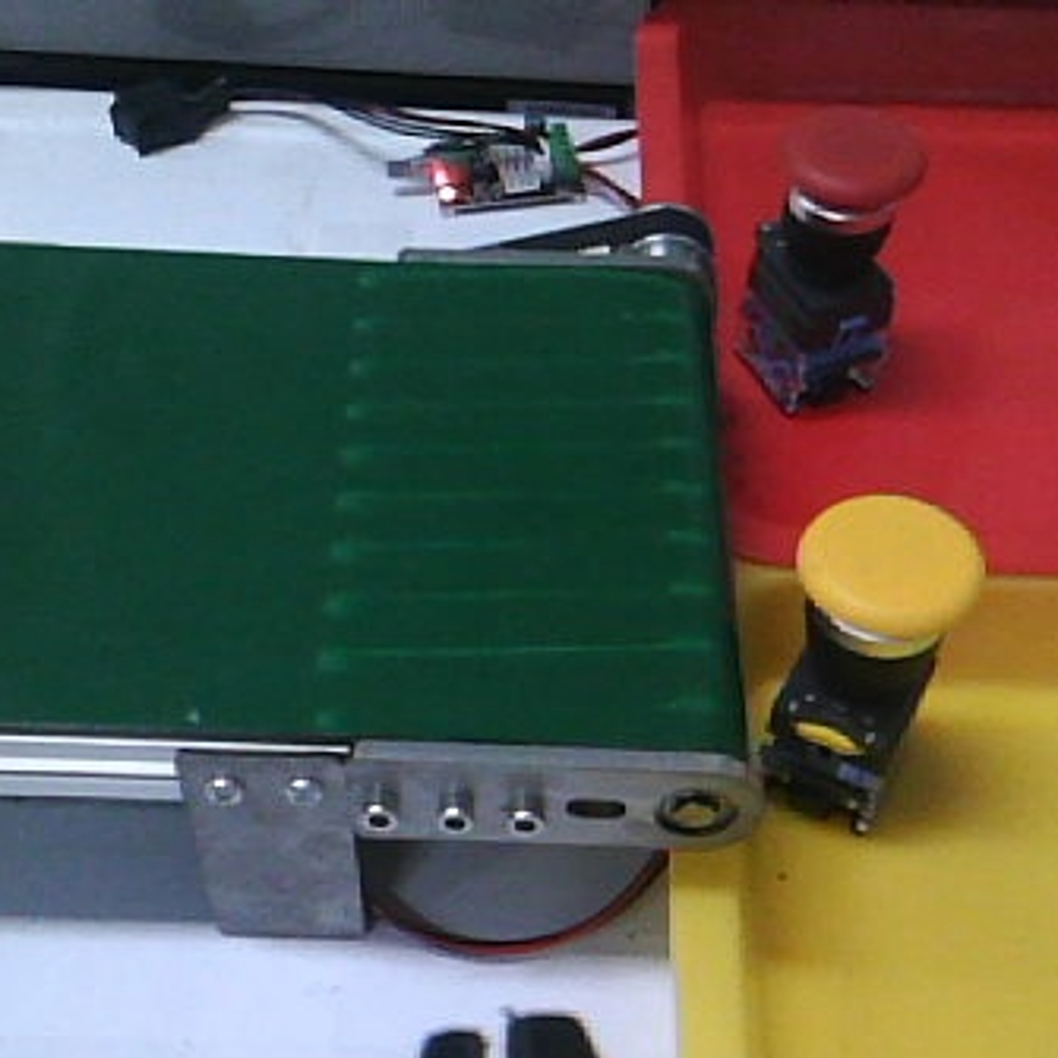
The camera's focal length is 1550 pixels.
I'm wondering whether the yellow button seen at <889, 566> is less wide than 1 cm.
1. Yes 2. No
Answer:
2.
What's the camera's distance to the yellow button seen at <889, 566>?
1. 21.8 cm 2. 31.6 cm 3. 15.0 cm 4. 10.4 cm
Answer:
2.
